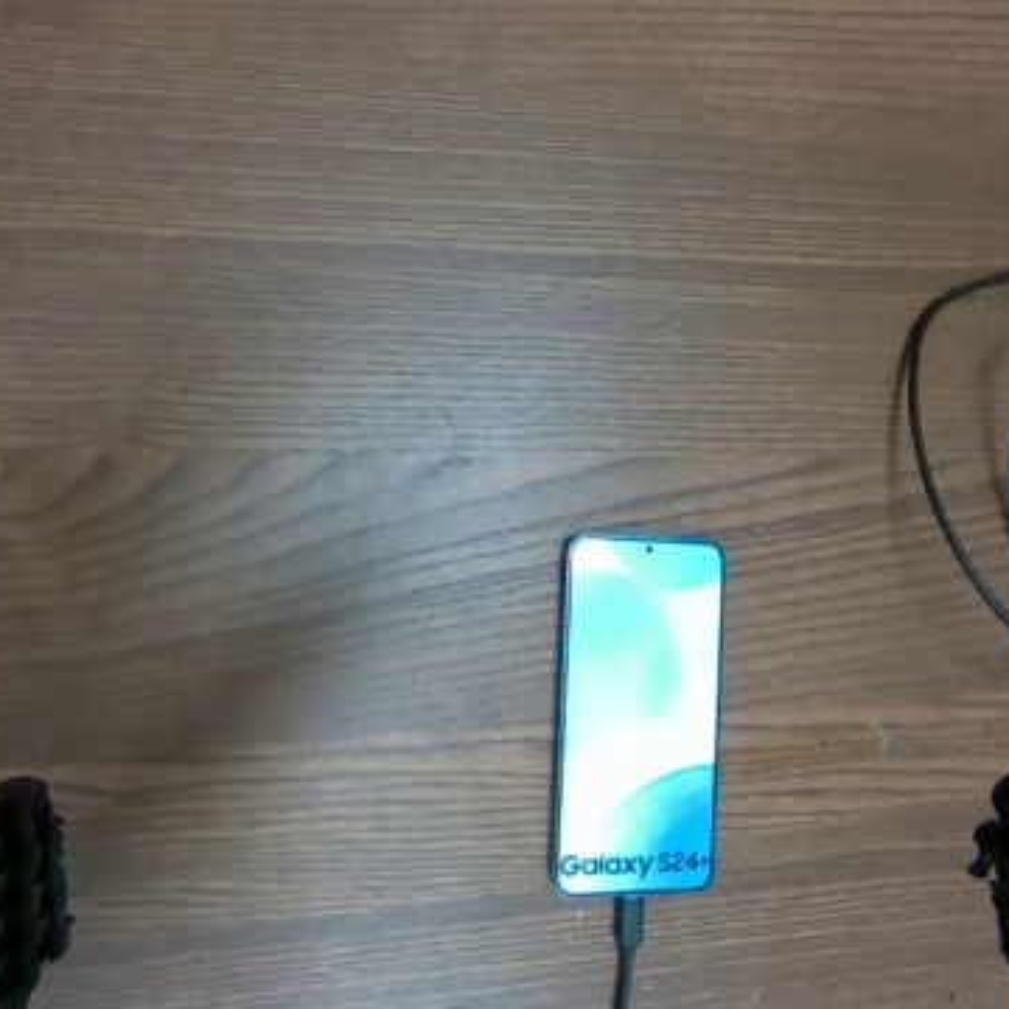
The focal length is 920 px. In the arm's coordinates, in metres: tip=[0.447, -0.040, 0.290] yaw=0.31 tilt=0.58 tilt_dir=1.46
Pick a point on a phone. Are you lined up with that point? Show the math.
Phone: at (643, 584)
Spot straight below the gripper: (316, 628)
Error right in the image ≈ 0.142 m
Error up in the image ≈ 0.020 m
Image right, in the arm's axes = (cos(yaw), sin(yaw)) = (cos(0.31), sin(0.31)) = (0.952, 0.305)
Image up, in the arm's axes = (-sin(yaw), cos(yaw)) = (-0.305, 0.952)
Move = error right * image right + error up * image up = 0.142 * (0.952, 0.305) + 0.020 * (-0.305, 0.952) = (0.129, 0.062) m
Goal = tip + move = (0.447, -0.040) + (0.129, 0.062) = (0.576, 0.022) m
Distance to move = sqrt(0.129^2 + 0.062^2) = 0.143 m
Lined up (within 0.02 m)? 0.143 >= 0.02, so no
